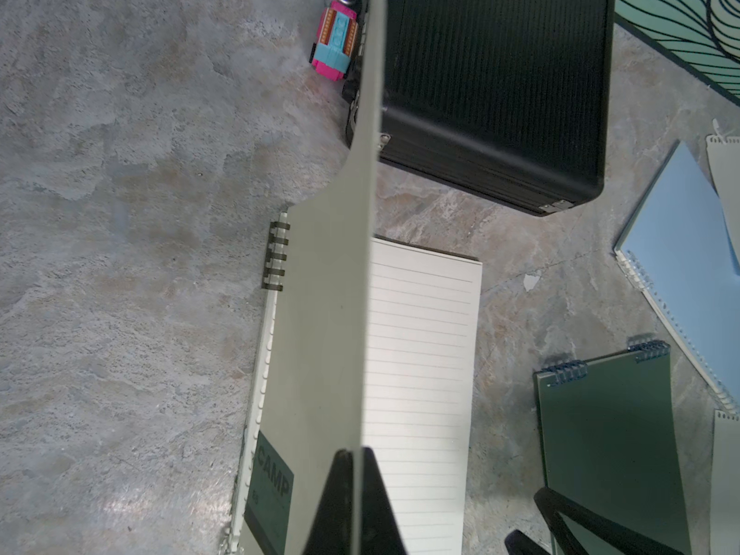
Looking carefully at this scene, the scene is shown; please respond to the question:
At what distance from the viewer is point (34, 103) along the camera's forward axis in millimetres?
185

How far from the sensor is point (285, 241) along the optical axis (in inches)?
8.88

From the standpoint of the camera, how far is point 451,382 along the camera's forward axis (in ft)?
0.886

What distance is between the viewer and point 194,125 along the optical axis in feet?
0.710

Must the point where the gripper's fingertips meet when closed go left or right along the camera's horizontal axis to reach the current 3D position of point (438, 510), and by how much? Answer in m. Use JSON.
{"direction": "right", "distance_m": 0.061}

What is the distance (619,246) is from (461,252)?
7.67 inches

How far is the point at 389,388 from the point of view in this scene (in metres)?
0.250

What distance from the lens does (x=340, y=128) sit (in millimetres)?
253

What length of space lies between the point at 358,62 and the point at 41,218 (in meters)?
0.221

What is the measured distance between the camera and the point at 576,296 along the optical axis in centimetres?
32.9

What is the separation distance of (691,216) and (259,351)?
0.511 m

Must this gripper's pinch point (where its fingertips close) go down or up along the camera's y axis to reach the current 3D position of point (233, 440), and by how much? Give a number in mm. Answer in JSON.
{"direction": "down", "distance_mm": 53}

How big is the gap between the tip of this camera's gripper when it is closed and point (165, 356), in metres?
0.166

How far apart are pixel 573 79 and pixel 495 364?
22.8cm

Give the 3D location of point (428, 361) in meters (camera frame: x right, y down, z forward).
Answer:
(0.048, 0.066, 0.263)

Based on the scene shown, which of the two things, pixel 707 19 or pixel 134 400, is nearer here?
pixel 134 400

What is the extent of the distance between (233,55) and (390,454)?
0.311 meters

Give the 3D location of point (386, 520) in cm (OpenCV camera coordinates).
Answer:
(0.3, 4.9, 6.6)

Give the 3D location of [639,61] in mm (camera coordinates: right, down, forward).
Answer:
(318, -240, 389)

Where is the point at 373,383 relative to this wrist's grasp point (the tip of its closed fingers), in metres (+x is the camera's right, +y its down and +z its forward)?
(0.007, 0.027, 0.151)

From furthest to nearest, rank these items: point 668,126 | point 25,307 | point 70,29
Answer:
point 668,126
point 70,29
point 25,307

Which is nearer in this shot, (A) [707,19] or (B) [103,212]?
(B) [103,212]

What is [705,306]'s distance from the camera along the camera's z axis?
38.9 centimetres

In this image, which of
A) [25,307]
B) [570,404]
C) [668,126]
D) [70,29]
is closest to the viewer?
[25,307]

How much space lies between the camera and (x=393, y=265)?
0.848 ft

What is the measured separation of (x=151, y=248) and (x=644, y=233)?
480mm
